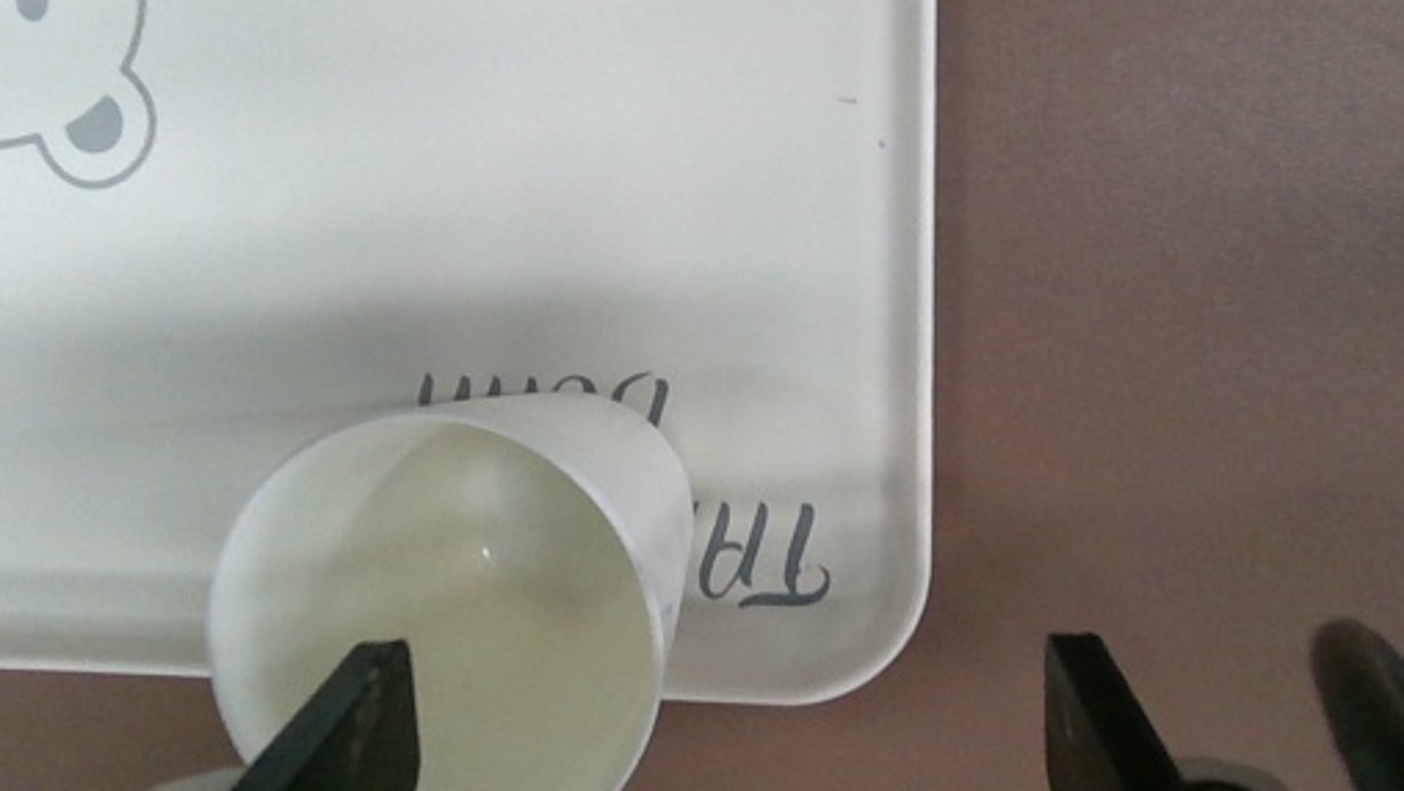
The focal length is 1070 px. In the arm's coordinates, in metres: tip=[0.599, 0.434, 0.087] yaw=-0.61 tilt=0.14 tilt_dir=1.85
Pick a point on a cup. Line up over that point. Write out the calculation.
Cup: at (507, 535)
Spot straight below the gripper: (790, 514)
Offset right in the picture: about -0.067 m
Offset up in the picture: about -0.005 m
Picture right, in the arm's axes = (cos(yaw), sin(yaw)) = (cos(-0.61), sin(-0.61)) = (0.820, -0.573)
Picture up, in the arm's axes = (-sin(yaw), cos(yaw)) = (0.573, 0.820)
Move = offset right * picture right + offset up * picture up = -0.067 * (0.820, -0.573) + (-0.005) * (0.573, 0.820) = (-0.058, 0.034) m
New position = tip + move = (0.599, 0.434) + (-0.058, 0.034) = (0.541, 0.468) m
Length of the move = sqrt((-0.058)^2 + 0.034^2) = 0.067 m
Lined up already (within 0.02 m)? 0.067 >= 0.02, so no
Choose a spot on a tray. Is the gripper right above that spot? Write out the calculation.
Tray: at (380, 67)
Spot straight below the gripper: (790, 514)
Offset right in the picture: about -0.096 m
Offset up in the picture: about 0.106 m
Picture right, in the arm's axes = (cos(yaw), sin(yaw)) = (cos(-0.61), sin(-0.61)) = (0.820, -0.573)
Picture up, in the arm's axes = (-sin(yaw), cos(yaw)) = (0.573, 0.820)
Move = offset right * picture right + offset up * picture up = -0.096 * (0.820, -0.573) + 0.106 * (0.573, 0.820) = (-0.018, 0.142) m
New position = tip + move = (0.599, 0.434) + (-0.018, 0.142) = (0.581, 0.576) m
Length of the move = sqrt((-0.018)^2 + 0.142^2) = 0.143 m
Lined up (within 0.02 m)? 0.143 >= 0.02, so no
